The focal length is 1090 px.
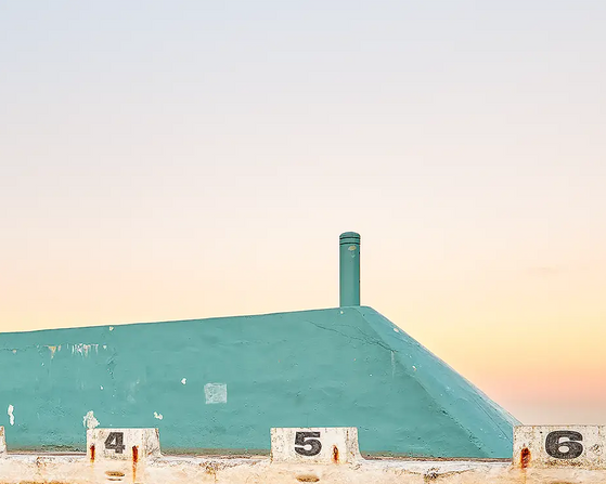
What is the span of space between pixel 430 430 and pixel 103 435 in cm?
602

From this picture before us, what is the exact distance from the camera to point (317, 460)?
13998 millimetres

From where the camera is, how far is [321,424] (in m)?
19.7

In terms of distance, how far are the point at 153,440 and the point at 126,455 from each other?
445 millimetres

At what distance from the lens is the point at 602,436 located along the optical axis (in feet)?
41.3

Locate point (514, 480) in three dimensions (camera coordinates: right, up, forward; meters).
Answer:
(2.44, -2.77, 12.94)

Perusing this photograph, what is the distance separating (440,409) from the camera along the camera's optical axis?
1879cm

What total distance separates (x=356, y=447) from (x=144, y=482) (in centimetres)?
310

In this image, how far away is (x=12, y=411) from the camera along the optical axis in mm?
22522

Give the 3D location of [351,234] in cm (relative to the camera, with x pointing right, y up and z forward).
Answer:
(87, 13, 1997)

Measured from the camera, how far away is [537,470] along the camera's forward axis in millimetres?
12858

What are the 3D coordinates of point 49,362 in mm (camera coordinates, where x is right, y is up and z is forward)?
(-5293, -2511, 22386)

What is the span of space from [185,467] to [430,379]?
19.6 ft

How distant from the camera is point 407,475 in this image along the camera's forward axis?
13.5 m

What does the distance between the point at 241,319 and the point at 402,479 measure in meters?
7.91

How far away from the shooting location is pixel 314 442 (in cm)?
1412

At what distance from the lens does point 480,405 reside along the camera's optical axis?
20579 millimetres
